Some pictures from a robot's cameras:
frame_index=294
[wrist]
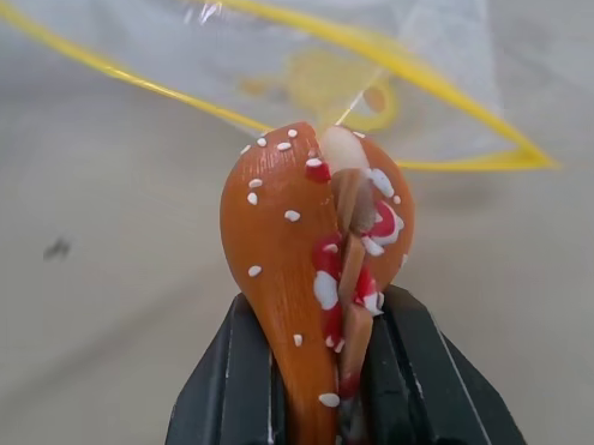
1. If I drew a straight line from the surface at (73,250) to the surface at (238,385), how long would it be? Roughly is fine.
Approximately 12 centimetres
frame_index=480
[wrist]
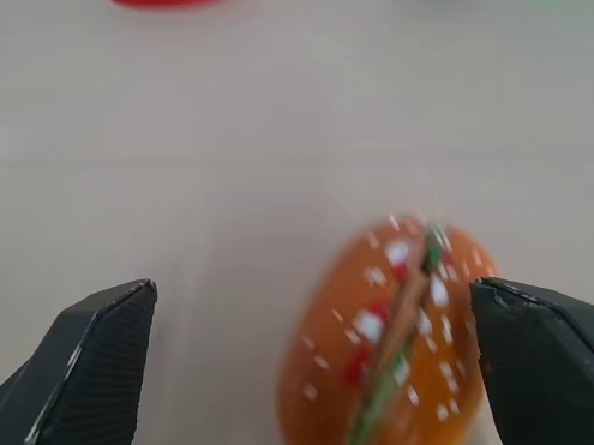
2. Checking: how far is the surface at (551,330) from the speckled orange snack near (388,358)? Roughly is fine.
Approximately 3 centimetres
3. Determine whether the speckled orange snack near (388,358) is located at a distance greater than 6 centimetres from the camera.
Yes
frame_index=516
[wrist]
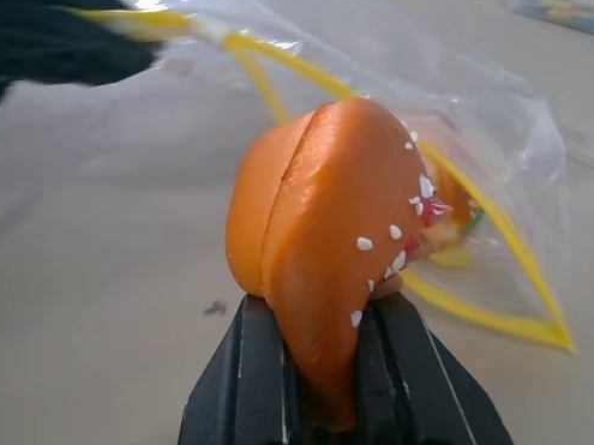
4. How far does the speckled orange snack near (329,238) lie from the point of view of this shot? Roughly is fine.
Approximately 7 centimetres
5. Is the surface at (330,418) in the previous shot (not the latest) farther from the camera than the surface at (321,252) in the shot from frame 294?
Yes
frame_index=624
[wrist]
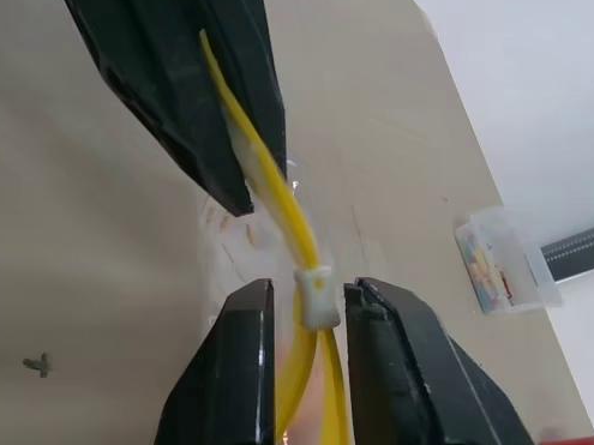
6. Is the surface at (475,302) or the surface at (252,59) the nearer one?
The surface at (252,59)
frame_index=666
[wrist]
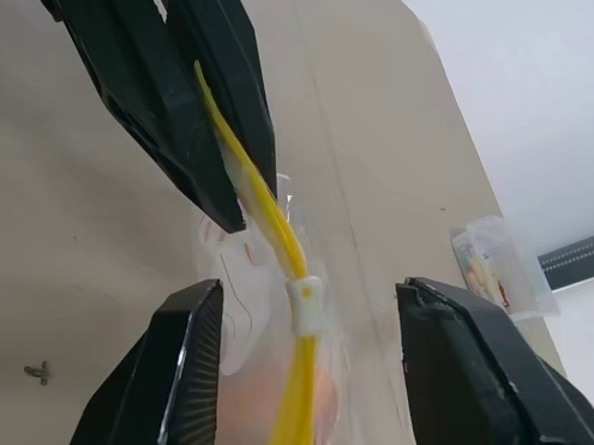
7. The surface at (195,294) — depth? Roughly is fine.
Approximately 8 centimetres
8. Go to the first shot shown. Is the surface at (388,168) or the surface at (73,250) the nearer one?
The surface at (388,168)
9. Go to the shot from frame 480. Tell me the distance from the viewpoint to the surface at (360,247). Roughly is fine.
Approximately 12 centimetres
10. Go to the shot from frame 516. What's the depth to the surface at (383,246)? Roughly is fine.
Approximately 7 centimetres
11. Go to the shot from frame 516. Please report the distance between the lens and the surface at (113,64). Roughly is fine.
Approximately 17 centimetres
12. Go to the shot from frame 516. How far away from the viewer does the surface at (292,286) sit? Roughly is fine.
Approximately 7 centimetres
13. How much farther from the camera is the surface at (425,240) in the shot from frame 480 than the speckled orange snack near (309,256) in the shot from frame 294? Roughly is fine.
5 centimetres
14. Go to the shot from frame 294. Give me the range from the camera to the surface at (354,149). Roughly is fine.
Approximately 9 centimetres
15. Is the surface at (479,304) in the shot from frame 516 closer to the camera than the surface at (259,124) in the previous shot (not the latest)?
No
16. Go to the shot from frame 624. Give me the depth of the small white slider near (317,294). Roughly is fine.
Approximately 9 centimetres
